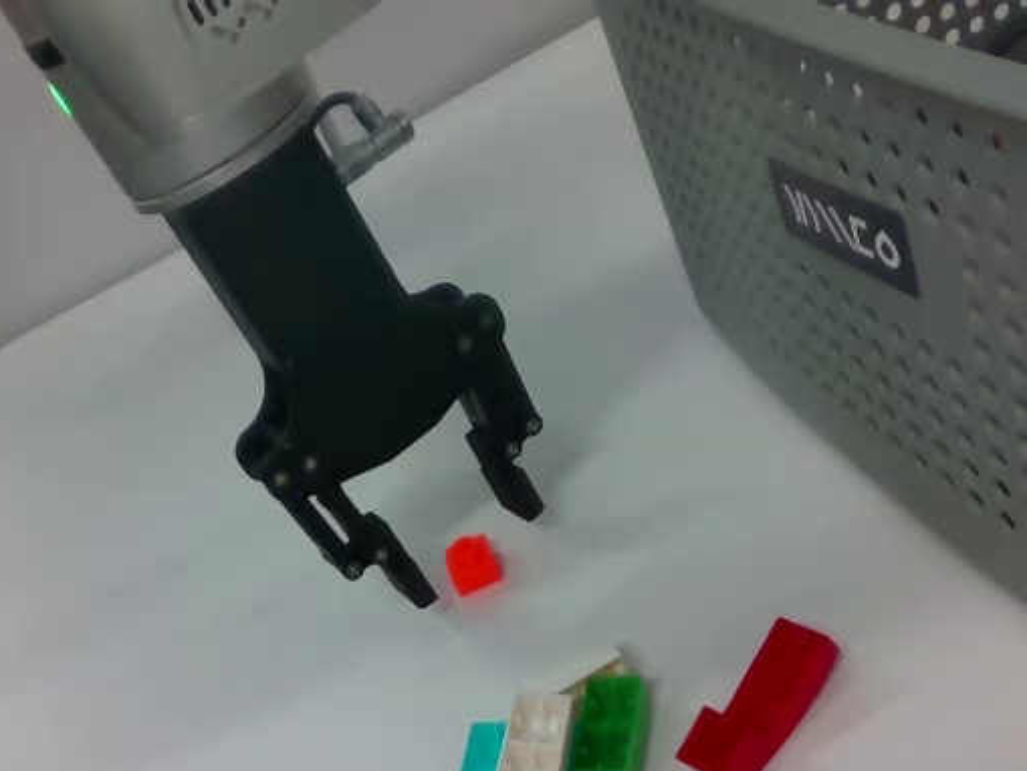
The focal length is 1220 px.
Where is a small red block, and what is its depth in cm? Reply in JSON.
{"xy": [475, 562], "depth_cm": 39.7}
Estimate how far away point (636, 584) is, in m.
0.375
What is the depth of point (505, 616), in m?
0.389
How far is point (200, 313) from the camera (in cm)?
63.7
